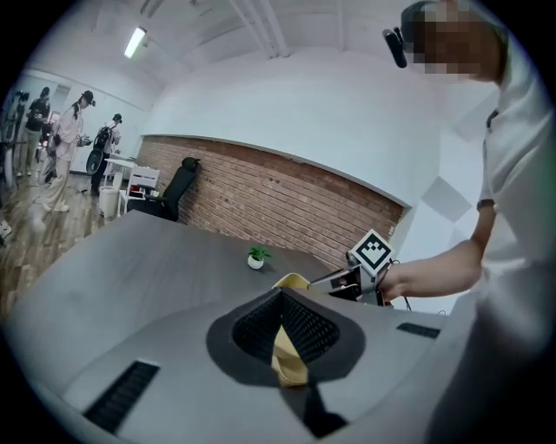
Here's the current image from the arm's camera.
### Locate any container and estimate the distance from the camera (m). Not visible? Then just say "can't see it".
[293, 281], 0.291 m

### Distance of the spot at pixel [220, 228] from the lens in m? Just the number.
1.346

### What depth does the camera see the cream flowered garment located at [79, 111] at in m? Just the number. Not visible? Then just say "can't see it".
can't see it

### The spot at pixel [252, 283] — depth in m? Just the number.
0.422

